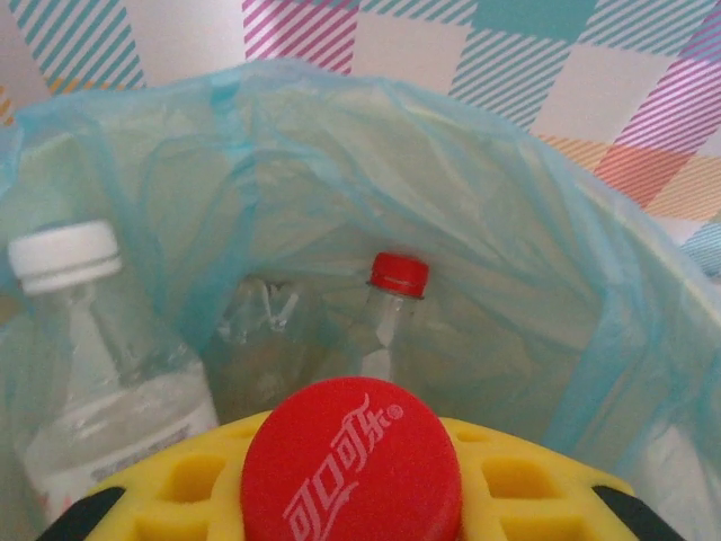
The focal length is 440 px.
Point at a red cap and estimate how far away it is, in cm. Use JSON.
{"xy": [352, 462], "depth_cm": 6.1}
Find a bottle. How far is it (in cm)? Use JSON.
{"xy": [374, 352], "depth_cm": 24.2}
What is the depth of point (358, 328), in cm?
25.0
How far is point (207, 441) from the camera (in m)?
0.077
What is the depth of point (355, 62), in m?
0.366
